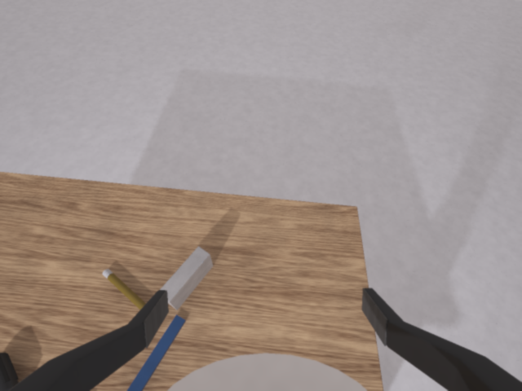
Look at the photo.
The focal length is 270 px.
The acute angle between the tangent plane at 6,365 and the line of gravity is 23 deg.
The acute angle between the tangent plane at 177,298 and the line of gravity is 1 deg.
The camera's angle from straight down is 35 deg.
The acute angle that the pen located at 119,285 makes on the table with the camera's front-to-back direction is 58 deg.
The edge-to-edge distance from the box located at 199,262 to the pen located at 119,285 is 17 mm.
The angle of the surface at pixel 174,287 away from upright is 89 deg.
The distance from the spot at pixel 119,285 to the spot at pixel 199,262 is 116 mm.
